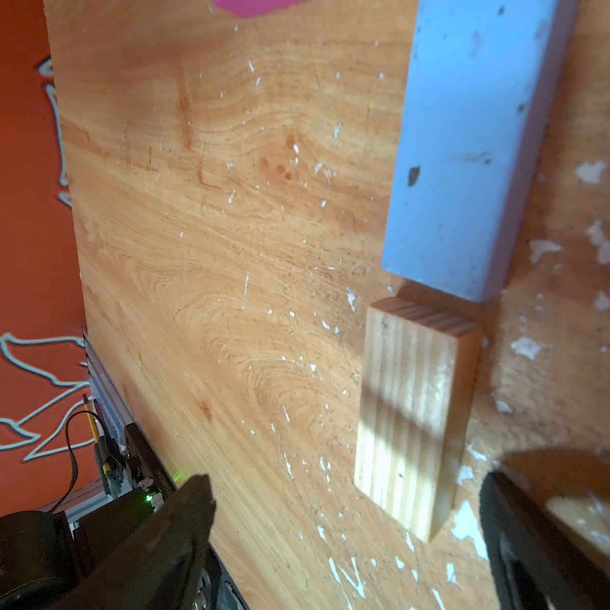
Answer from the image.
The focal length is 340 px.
My fingers reach the plain wood block at (421, 341) once I move 0.7 in right, 1.5 in up and 0.5 in forward.
In this image, the light-blue block at (489, 49) sits on the gripper's right.
The along-axis distance from the fingertips to the light-blue block at (489, 49) works out to 0.7 in.
The gripper-frame vertical offset from the gripper line to the light-blue block at (489, 49) comes out to 3.9 in up.
